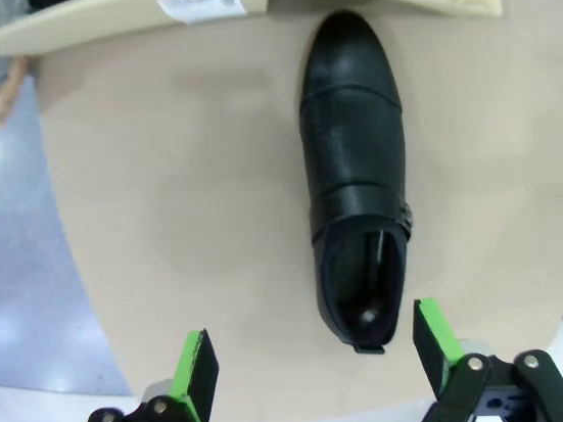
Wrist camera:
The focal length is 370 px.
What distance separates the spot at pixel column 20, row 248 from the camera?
Approximately 124.6 cm
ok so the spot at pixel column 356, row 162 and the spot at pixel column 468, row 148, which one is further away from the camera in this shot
The spot at pixel column 468, row 148
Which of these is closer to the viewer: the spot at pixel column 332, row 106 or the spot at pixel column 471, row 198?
The spot at pixel column 332, row 106
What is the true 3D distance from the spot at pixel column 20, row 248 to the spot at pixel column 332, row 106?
Approximately 149.4 cm
